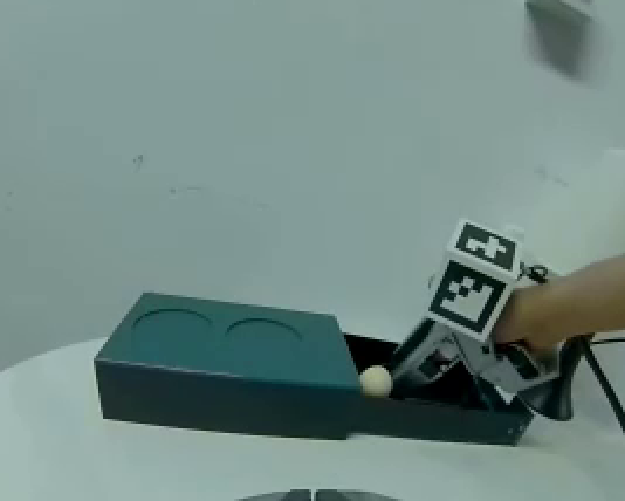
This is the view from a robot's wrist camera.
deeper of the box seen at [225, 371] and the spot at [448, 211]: the spot at [448, 211]
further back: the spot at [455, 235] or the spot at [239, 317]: the spot at [239, 317]
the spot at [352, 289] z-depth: 53 centimeters
